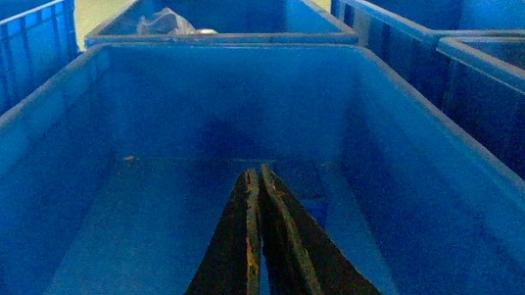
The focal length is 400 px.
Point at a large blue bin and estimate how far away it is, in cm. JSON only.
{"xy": [286, 9], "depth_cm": 88.6}
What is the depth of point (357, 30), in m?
0.754
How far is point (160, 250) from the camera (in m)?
0.382
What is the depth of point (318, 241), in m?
0.075
